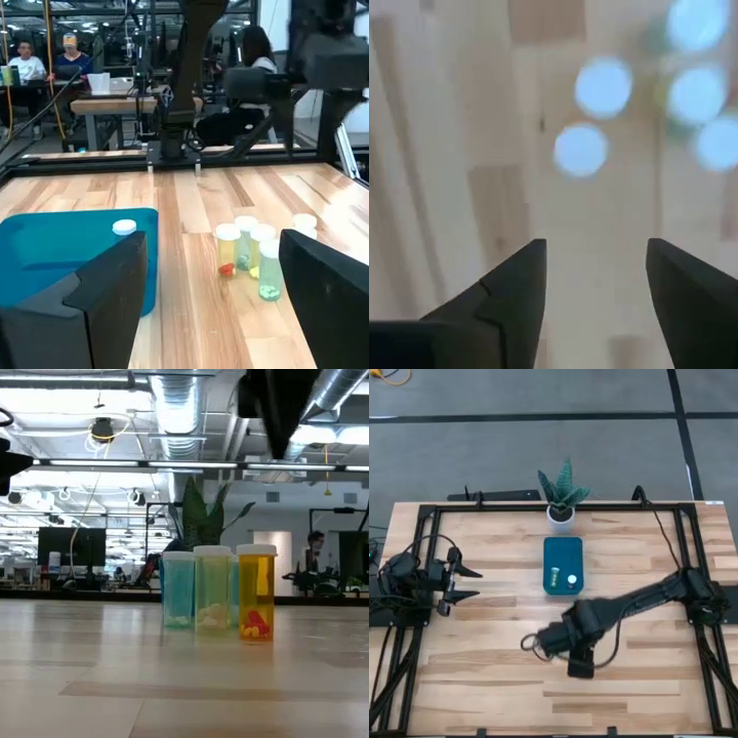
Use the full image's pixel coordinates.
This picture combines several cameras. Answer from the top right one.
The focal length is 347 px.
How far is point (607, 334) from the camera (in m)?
0.28
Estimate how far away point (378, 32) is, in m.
0.21
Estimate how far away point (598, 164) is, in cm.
17.4
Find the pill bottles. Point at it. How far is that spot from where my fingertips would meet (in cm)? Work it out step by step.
Where the fingertips would meet: at (600, 251), depth ≈ 10.9 cm
Pill bottles: at (698, 95), depth ≈ 16.2 cm
Ahead = object depth − fingertip depth = 16.2 − 10.9 = 5.3 cm
Right of the fingertips ≈ 5.1 cm
Down from the fingertips ≈ -6.4 cm
Straight-line distance = √(ahead² + right² + down²) = √(5.3² + 5.1² + (-6.4)²) = 9.7 cm
